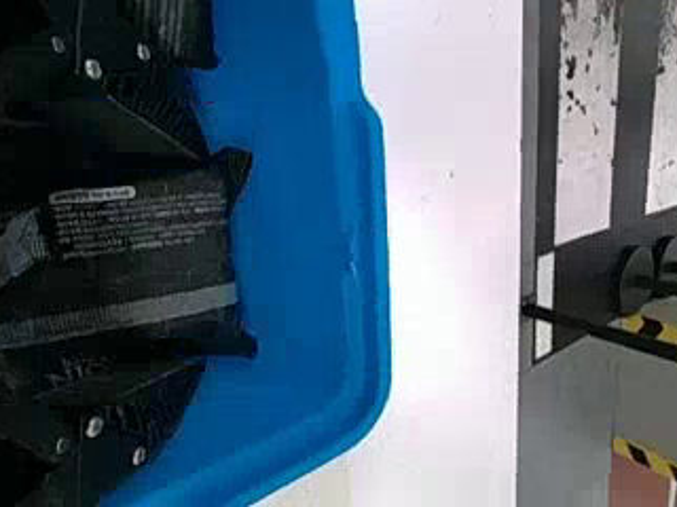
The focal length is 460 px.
<question>I'd like the distance from the camera to the spot at pixel x=629, y=45. Measure in centimeters.</question>
<answer>173.3 centimeters.</answer>
<question>Is the spot at pixel x=642, y=434 nearer than 100 centimeters to the camera or not?</question>
<answer>No.</answer>
<question>Could you check if the spot at pixel x=443, y=345 is closer to the camera than 50 centimeters?</question>
<answer>Yes.</answer>
<question>Please tell me the depth of the spot at pixel x=233, y=277 as seen from the camera. Measure in centimeters.</question>
<answer>20.1 centimeters.</answer>
